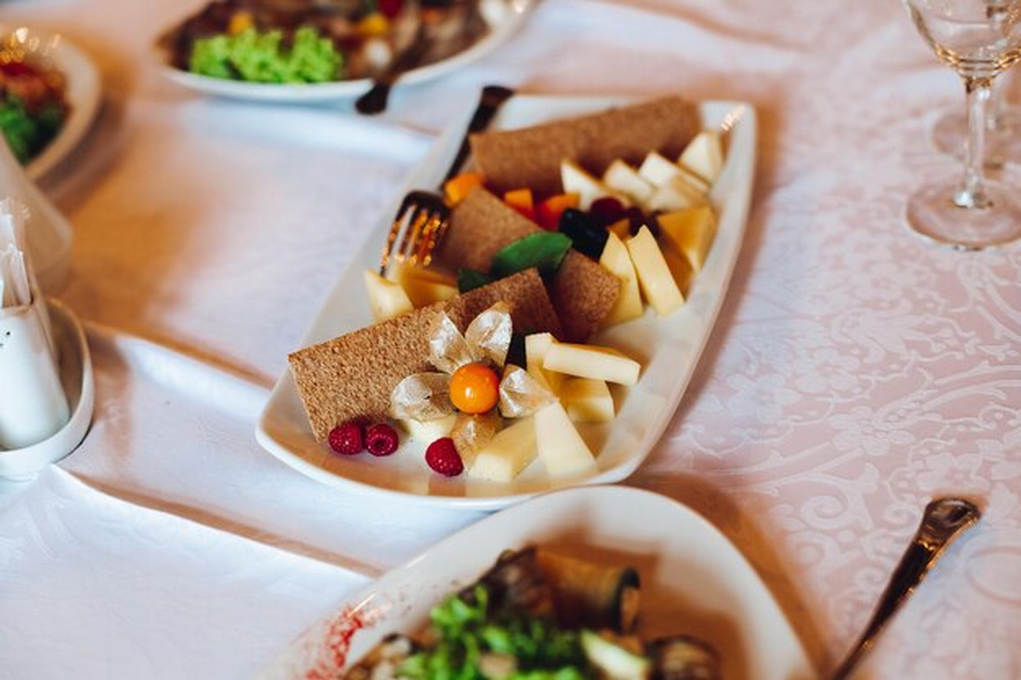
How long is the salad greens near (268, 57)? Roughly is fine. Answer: 0.09 meters.
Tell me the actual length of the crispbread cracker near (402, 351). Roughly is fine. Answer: 0.12 meters.
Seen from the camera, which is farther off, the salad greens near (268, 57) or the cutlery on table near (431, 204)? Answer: The salad greens.
